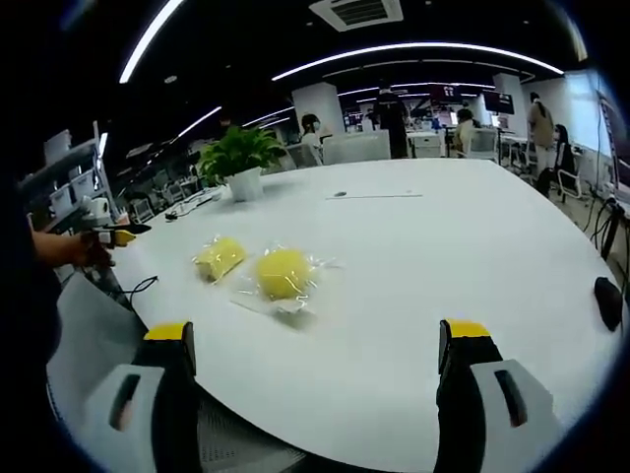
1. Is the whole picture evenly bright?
No, the tabletop is bright while the ceiling and the corners of the picture are very dark.
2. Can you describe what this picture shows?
Two yellow items in clear plastic wrapping and a potted plant sit on a white table in an office, with gripper parts in the foreground and people in the background.
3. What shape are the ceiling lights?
They are long, thin strips.
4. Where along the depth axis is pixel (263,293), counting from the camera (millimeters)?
299
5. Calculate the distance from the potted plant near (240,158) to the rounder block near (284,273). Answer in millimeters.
666
